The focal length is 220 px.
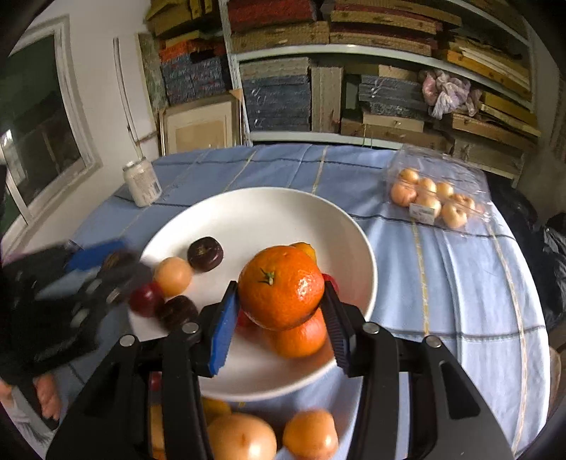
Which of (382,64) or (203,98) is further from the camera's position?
(203,98)

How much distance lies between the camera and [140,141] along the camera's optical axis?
3.848ft

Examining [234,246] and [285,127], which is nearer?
[234,246]

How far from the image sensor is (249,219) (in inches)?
11.29

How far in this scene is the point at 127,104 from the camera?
3.178ft

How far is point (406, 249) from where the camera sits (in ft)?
0.770

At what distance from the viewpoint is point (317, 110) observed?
3.489ft

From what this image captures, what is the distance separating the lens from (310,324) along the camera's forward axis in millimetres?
140

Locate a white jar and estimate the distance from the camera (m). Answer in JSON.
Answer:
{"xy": [141, 184], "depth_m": 0.345}

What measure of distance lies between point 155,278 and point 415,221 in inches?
13.32

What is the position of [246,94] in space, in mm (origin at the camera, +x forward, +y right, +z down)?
(1085, -199, -816)

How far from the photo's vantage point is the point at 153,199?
377 millimetres

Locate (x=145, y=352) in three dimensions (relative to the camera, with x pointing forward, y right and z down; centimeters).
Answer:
(6.3, -5.2, 4.6)

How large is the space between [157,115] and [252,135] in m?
0.742

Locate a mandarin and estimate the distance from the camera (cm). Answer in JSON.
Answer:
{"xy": [281, 286], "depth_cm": 9.7}

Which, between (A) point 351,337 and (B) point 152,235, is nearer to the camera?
(A) point 351,337

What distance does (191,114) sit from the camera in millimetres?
1129

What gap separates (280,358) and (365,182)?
30.8cm

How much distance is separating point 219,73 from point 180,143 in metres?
0.531

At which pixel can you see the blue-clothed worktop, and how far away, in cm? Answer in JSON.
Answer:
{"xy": [459, 283], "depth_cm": 18.4}
